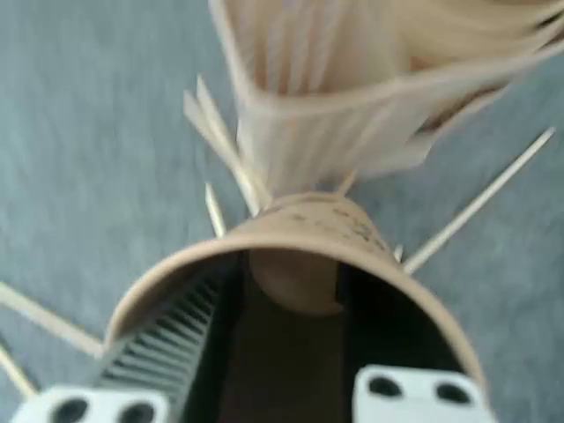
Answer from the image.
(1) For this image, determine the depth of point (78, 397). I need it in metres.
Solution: 0.074 metres.
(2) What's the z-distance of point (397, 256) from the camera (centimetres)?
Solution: 26.2 centimetres.
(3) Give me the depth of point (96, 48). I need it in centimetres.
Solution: 26.7 centimetres.
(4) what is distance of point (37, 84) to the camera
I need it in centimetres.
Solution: 26.3 centimetres.
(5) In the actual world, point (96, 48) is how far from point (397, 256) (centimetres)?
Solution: 24.1 centimetres.
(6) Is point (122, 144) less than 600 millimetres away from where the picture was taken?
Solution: Yep.
